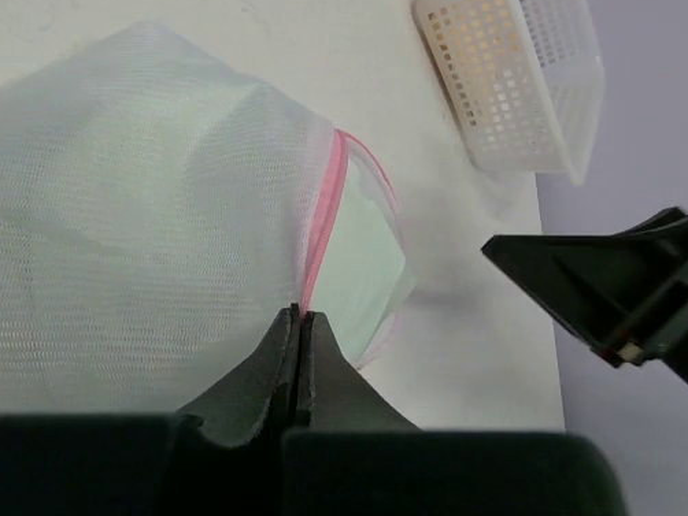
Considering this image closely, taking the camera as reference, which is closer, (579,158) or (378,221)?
(378,221)

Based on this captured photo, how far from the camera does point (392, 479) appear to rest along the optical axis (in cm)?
3.2

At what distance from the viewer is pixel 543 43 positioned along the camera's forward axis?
0.757 metres

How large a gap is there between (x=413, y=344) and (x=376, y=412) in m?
0.368

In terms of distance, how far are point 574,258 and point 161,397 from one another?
0.233 meters

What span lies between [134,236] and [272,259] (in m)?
0.088

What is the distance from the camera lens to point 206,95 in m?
0.302

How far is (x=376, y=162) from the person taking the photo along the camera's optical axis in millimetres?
431

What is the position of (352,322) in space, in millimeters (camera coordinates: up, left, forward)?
(-45, -6, 380)

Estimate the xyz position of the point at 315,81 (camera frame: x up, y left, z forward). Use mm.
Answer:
(127, 20, 384)

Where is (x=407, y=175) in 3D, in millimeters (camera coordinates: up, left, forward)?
(72, -56, 472)

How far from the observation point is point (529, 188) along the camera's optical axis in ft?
2.457

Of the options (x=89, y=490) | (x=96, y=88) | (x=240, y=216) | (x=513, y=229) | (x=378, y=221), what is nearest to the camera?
(x=89, y=490)

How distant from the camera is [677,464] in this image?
27.32 inches

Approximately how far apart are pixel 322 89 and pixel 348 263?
128 millimetres

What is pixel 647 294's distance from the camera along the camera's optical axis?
0.287 meters

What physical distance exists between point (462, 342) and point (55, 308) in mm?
378

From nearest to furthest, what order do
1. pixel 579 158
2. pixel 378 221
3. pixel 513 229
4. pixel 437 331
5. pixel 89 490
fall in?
pixel 89 490
pixel 378 221
pixel 437 331
pixel 579 158
pixel 513 229

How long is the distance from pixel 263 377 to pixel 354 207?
0.311m

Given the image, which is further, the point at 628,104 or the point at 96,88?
the point at 628,104

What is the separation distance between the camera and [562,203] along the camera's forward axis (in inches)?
31.74

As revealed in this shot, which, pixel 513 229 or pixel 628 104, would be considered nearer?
pixel 513 229

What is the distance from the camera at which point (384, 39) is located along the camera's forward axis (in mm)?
475
